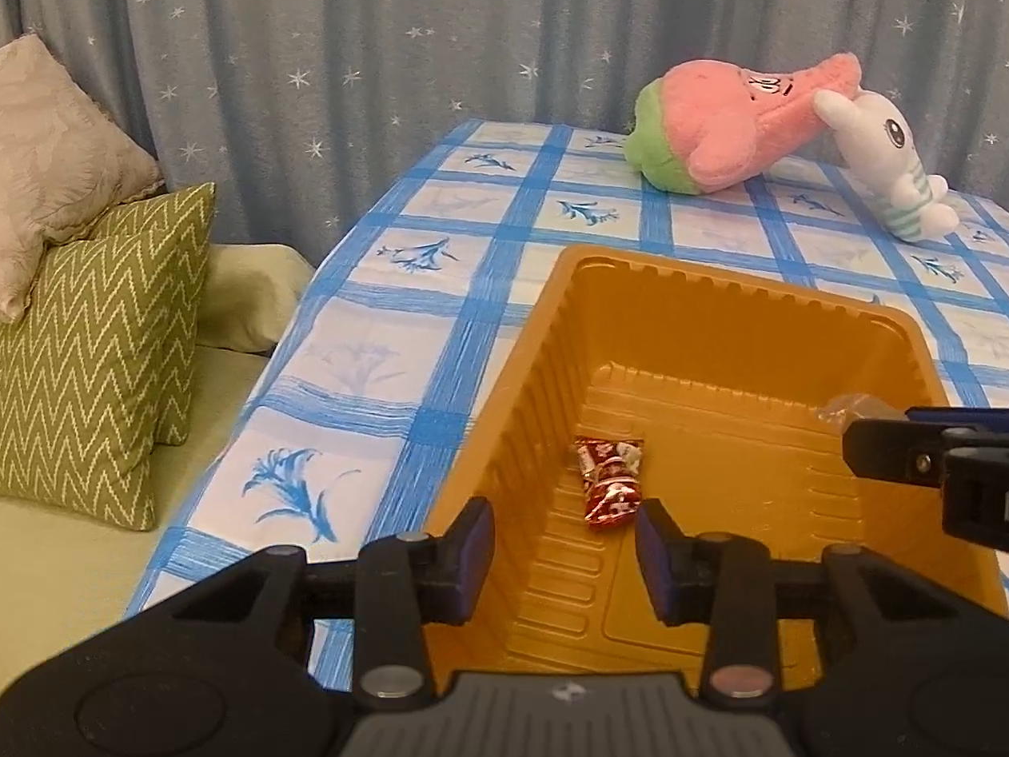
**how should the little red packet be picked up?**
pinch it gently so it doesn't get crushed

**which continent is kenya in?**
kenya is in africa.

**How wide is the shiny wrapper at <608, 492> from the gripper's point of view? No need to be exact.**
3 centimetres

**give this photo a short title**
gripper over an orange bin

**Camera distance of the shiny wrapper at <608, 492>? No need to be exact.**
27 centimetres

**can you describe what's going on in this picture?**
a black gripper is reaching over an orange plastic bin that has a small shiny red packet in it. the bin sits on a blue and white checked cloth with two plush toys behind it. there are cushions on a green seat to the left and a starry grey-blue curtain at the back.

